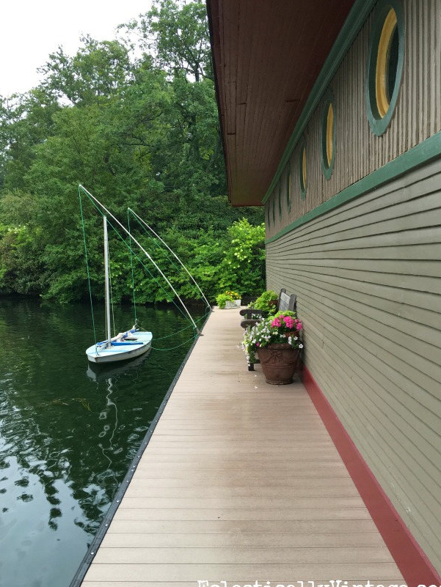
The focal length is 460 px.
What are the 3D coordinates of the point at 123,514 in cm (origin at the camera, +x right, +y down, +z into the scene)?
(-75, 172, 358)

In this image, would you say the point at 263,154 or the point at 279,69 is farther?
the point at 263,154

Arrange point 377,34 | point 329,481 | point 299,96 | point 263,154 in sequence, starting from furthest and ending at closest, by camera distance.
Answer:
point 263,154 → point 299,96 → point 329,481 → point 377,34

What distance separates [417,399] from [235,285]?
2278 cm

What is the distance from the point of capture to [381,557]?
9.65ft

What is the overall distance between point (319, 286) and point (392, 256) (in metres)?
2.83

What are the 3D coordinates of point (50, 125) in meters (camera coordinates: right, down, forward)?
(-16.12, -15.98, 43.60)

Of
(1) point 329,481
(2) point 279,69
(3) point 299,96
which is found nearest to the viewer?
(1) point 329,481

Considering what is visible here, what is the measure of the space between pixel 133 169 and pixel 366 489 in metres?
29.0

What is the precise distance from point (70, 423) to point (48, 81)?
43349 millimetres

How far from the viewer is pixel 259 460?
4506mm

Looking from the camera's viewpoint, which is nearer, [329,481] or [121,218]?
[329,481]

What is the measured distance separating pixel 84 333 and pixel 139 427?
10965mm

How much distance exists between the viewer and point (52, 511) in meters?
5.63

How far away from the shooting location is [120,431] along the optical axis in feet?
26.6

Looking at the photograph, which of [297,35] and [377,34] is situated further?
[297,35]

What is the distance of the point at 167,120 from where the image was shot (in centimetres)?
2870

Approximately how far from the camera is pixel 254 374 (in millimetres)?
8165

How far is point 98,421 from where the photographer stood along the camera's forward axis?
28.2 ft

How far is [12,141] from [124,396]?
4817cm

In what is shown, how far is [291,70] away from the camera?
4961mm

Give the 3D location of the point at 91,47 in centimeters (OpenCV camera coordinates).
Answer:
(-1189, -2270, 4214)

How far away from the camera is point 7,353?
1485 centimetres
